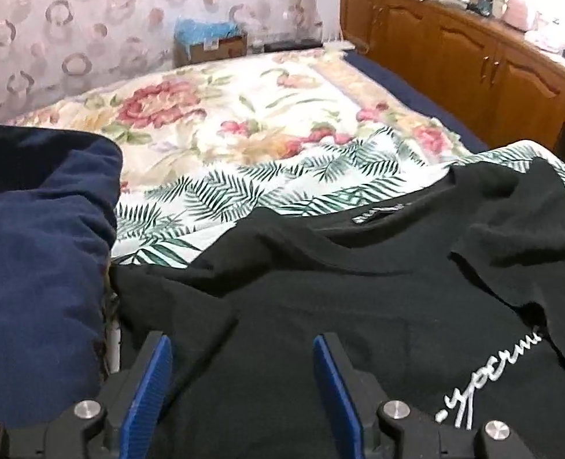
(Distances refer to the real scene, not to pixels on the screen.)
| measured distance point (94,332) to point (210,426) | 8.2 cm |
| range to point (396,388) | 18.5 cm |
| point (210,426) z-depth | 16.7 cm |
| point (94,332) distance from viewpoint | 13.5 cm |
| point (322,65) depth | 120.8 cm |
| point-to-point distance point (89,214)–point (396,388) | 19.6 cm |
